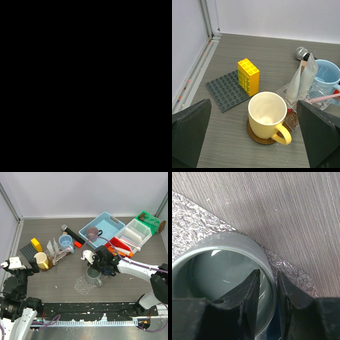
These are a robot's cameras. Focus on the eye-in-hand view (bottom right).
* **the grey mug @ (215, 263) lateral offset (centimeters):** left: 6.5
